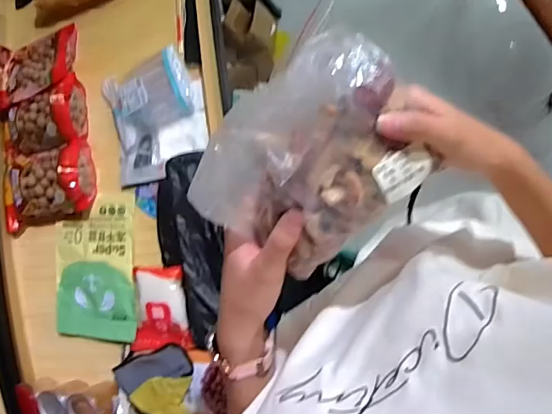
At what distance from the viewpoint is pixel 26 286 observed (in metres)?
1.073

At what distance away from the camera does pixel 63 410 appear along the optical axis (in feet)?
3.002

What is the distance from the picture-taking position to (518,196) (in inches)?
13.76

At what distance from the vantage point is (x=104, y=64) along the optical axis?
108.1 centimetres

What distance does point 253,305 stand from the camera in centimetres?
36.3

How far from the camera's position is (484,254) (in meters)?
0.427

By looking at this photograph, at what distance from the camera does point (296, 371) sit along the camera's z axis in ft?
1.144

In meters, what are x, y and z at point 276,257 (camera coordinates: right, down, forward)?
(0.000, 0.036, 0.343)

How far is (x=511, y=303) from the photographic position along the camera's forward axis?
259mm

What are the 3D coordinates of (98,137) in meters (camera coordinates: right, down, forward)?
(-0.416, -0.151, 1.050)

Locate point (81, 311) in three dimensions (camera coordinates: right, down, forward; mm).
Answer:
(-452, 253, 1032)

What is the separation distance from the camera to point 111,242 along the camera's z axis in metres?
1.014

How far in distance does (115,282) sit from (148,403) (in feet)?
0.907
